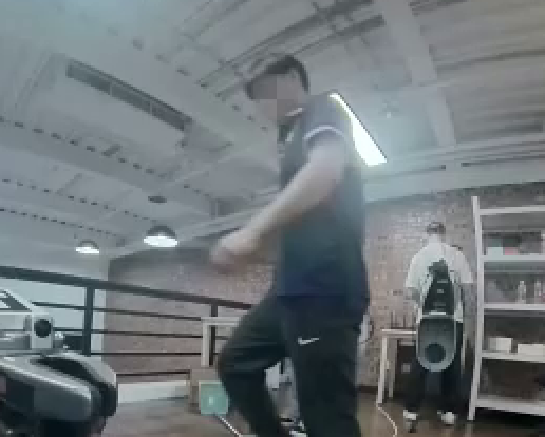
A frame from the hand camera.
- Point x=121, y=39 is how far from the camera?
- I'd estimate 2.509 meters.
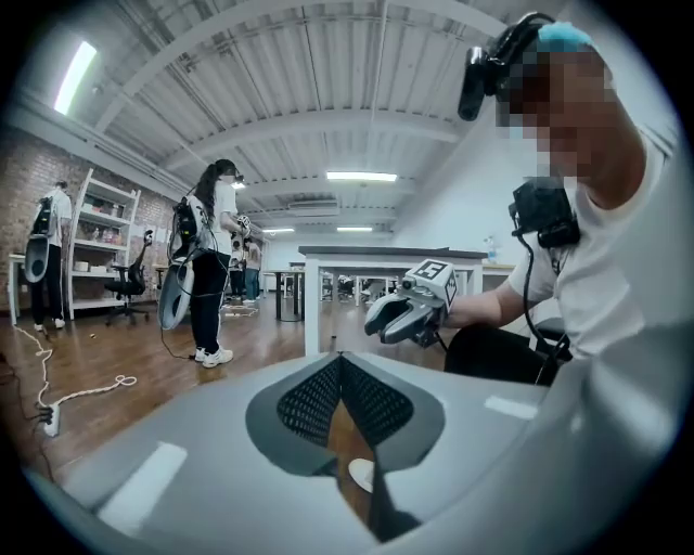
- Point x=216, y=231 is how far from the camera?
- I'd estimate 0.806 meters.
